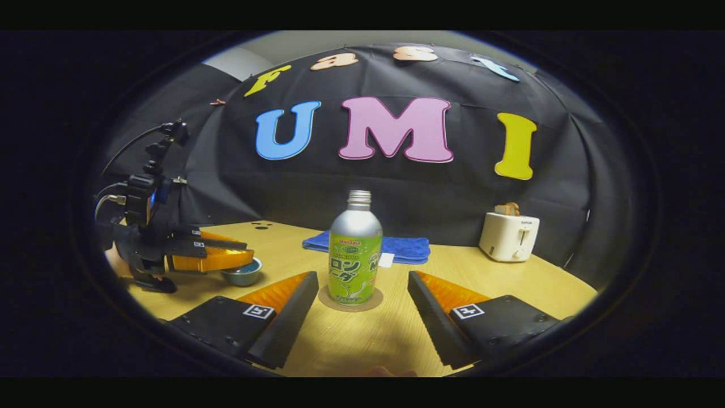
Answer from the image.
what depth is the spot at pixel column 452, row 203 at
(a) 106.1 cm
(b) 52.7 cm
b
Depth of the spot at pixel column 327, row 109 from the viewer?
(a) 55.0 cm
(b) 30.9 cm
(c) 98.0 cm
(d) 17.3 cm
a
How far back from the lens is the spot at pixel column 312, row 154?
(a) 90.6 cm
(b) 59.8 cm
b
